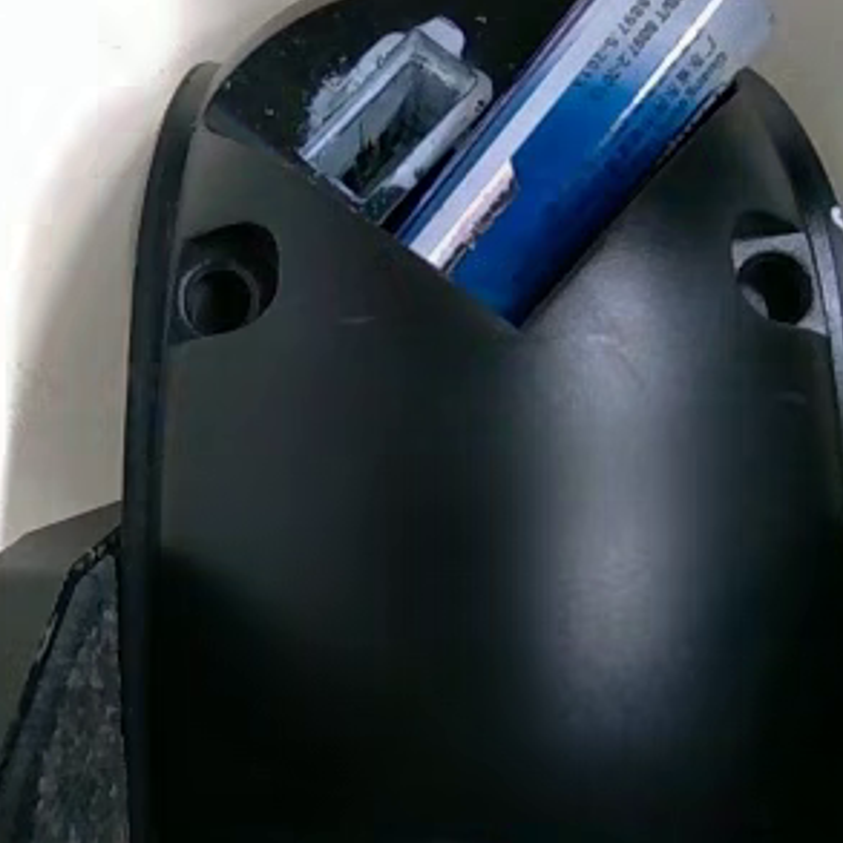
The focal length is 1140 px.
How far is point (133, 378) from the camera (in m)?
0.085
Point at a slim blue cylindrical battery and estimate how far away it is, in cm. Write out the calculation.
Location: (657, 35)
Endpoints: (527, 68), (648, 166)
Apparent span = √((648 - 527)² + (166 - 68)²) = 156 px
Physical span ≈ 1.2 cm
Depth = focal length · physical span / apparent span = 1140 · 1.2 / 156 = 8.8 cm
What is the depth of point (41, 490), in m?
0.106
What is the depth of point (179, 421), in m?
0.082
